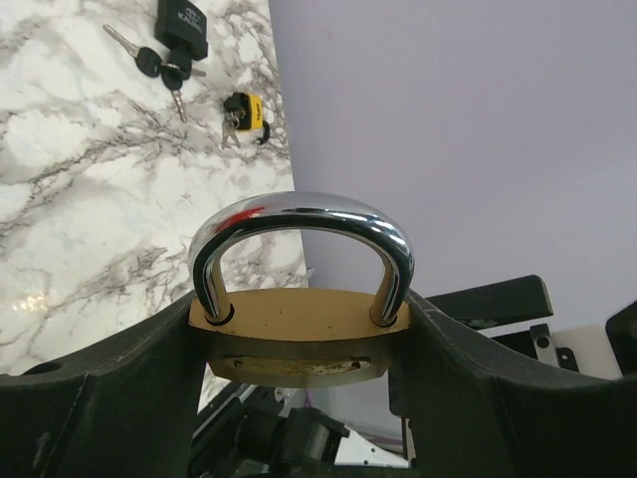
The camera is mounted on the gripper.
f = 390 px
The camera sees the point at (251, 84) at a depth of 558 millimeters.
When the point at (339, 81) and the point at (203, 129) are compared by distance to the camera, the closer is the point at (203, 129).
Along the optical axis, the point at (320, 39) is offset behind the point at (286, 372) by 510 millimeters.
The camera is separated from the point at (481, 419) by 63 millimeters.
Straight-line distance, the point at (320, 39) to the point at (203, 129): 281 millimeters.
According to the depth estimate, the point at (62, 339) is 327 millimeters from the camera.
